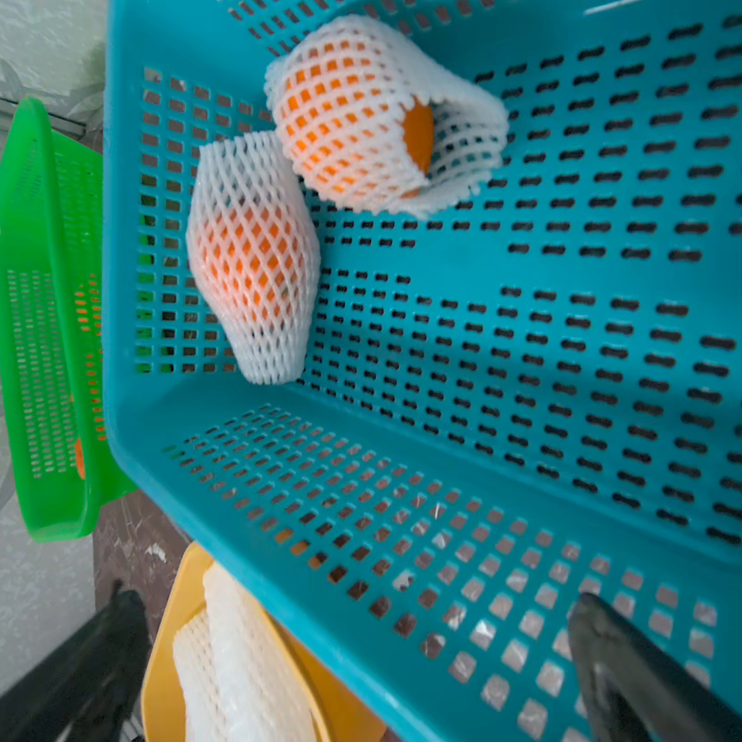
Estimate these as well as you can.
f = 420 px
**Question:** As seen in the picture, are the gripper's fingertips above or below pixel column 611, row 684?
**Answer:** Above.

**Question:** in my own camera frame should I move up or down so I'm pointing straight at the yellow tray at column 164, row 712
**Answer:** Down.

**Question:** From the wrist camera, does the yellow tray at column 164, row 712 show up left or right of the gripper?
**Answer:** Left.

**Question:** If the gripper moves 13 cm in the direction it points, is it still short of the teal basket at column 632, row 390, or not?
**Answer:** No.

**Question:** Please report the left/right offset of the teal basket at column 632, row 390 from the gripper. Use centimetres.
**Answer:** Right 10.7 cm.

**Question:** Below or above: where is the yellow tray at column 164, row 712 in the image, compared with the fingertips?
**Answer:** Below.

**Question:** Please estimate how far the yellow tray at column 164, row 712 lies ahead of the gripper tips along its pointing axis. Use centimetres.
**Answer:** 13.1 cm.

